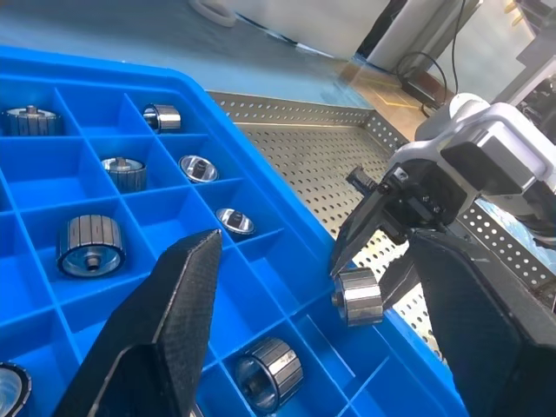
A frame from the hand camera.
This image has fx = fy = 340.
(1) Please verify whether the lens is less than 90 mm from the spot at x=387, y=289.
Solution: No.
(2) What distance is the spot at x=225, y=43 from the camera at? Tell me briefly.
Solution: From where the picture was taken, the spot at x=225, y=43 is about 59.2 cm away.
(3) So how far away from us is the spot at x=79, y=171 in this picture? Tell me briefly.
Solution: Measured from the camera, the spot at x=79, y=171 is 23.2 cm away.
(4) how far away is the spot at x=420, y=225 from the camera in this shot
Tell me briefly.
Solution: In camera coordinates, the spot at x=420, y=225 has a depth of 22.8 cm.
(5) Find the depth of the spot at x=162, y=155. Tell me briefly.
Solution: In this image, the depth of the spot at x=162, y=155 is roughly 25.4 cm.
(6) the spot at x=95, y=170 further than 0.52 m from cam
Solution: No.
